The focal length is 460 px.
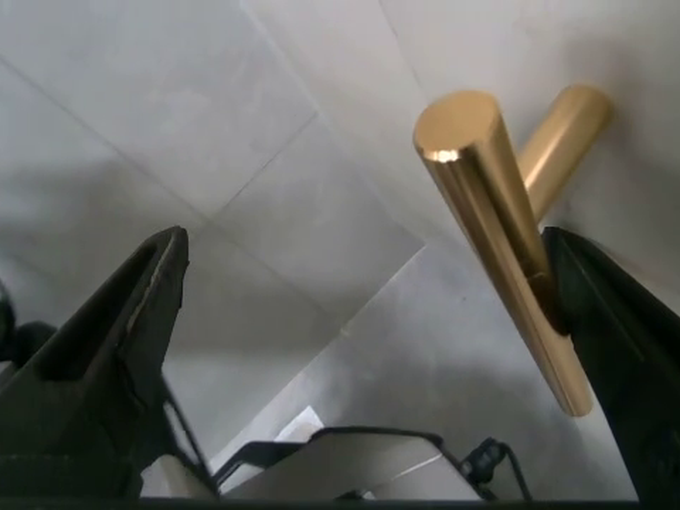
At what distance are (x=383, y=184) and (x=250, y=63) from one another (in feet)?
0.832

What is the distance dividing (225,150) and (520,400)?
54.8 centimetres

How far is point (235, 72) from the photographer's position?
0.538m

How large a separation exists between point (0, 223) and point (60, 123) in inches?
5.19

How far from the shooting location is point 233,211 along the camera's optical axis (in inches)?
25.27

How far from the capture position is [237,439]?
0.934 meters

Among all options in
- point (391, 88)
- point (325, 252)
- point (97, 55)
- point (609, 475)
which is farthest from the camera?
point (325, 252)

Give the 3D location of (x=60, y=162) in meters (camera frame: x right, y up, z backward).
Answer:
(-0.302, 0.101, -0.497)

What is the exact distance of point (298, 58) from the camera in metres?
0.509

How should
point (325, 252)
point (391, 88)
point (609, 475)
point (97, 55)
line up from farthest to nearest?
point (325, 252) > point (609, 475) > point (97, 55) > point (391, 88)

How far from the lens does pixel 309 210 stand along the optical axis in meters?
0.706

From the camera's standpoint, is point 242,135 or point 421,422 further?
point 421,422

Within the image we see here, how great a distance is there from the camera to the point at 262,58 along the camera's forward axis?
21.55 inches

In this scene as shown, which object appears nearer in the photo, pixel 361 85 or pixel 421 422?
pixel 361 85

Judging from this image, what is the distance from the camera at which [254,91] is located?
1.834 ft

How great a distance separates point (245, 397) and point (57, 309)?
397 millimetres

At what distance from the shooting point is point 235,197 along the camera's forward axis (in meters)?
0.631

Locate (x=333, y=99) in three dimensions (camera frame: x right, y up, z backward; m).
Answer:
(-0.007, 0.173, -0.520)

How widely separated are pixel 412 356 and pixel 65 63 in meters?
0.647

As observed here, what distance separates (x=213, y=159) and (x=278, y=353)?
1.347 feet

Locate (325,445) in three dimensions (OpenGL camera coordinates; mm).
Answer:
(-18, -230, -563)

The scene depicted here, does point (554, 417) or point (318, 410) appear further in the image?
point (318, 410)

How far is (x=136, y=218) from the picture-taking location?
0.575 metres
